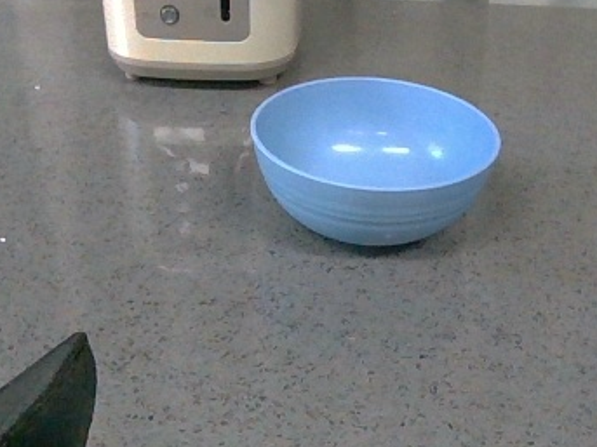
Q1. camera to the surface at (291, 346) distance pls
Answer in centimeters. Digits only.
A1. 31.1

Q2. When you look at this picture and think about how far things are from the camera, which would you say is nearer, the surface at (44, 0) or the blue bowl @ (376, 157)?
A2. blue bowl @ (376, 157)

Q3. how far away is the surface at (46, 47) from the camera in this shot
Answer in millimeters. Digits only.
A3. 625

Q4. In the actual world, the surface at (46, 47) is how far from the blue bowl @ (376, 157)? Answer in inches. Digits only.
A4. 13.8

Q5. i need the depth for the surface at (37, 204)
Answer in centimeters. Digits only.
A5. 40.5

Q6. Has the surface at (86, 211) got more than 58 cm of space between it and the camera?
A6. no

